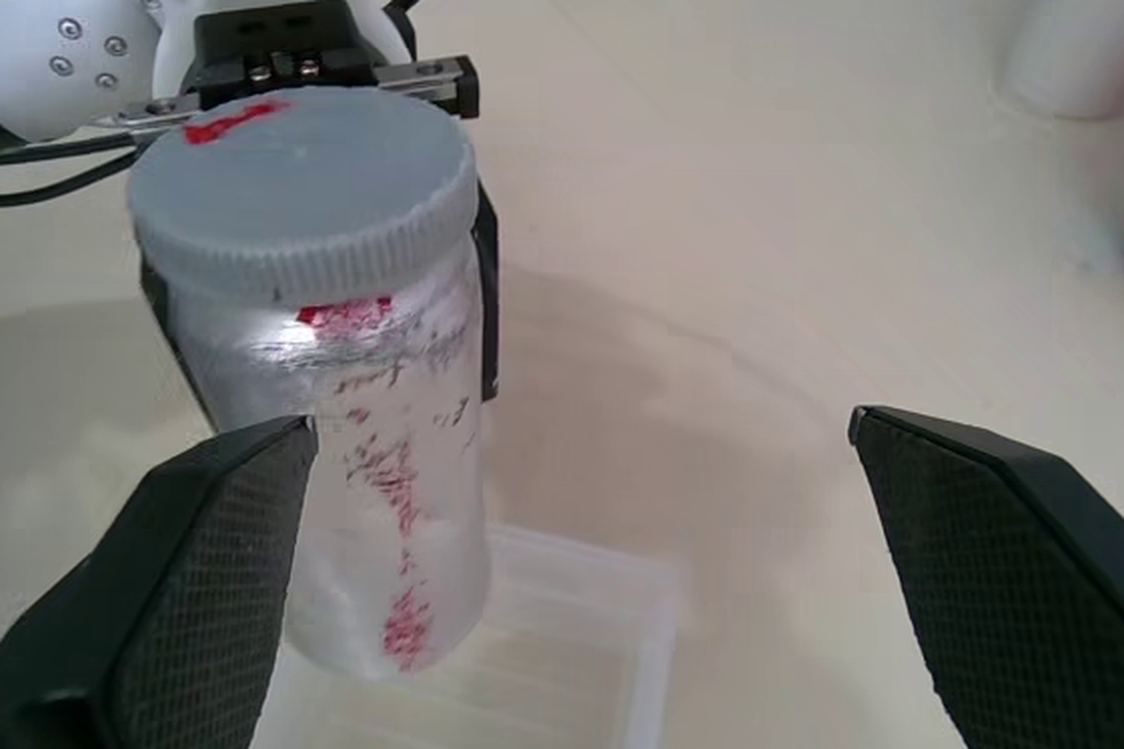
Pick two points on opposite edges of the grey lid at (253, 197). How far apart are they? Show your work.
Physical span ≈ 4.7 cm
Endpoints: (129, 197), (475, 197)
Span in pixels = 475 − 129 = 346 px
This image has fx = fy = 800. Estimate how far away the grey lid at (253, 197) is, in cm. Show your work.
Depth = focal length × physical span ÷ span in pixels = 800 × 4.7 ÷ 346 = 10.9 cm
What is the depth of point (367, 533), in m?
0.131
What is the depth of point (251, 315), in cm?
10.3
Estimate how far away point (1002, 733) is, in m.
0.072
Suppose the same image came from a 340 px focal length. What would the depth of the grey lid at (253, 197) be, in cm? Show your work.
Depth = focal length × physical span ÷ span in pixels = 340 × 4.7 ÷ 346 = 4.6 cm
